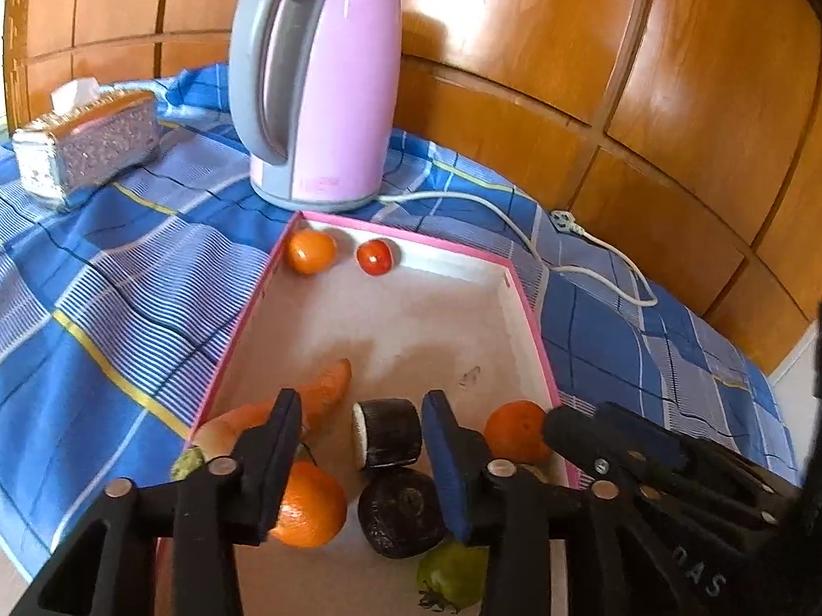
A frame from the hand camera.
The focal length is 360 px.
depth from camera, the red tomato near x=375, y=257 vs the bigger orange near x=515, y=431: farther
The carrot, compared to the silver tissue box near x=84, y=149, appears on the right side in the image.
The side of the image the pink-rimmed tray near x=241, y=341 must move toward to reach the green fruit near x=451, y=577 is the right.
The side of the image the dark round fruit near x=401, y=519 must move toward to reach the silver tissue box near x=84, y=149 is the left.
